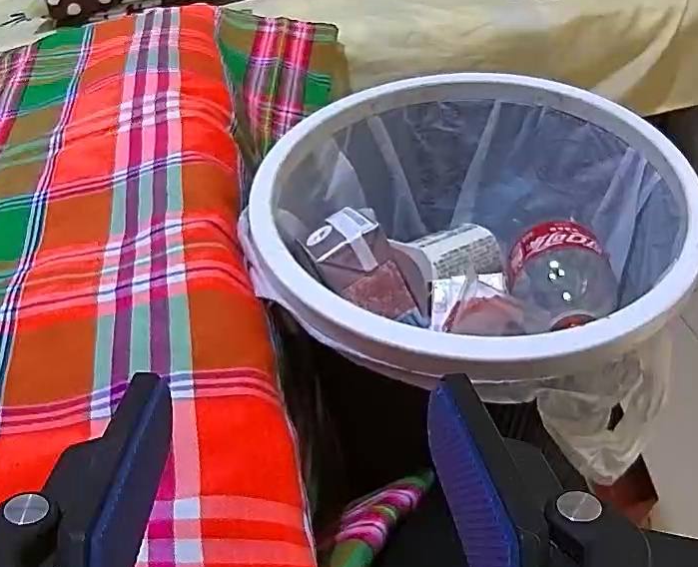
**Need to know the nearer one: pixel (197, 396) or the white-rimmed lined bin at (689, 215).**
pixel (197, 396)

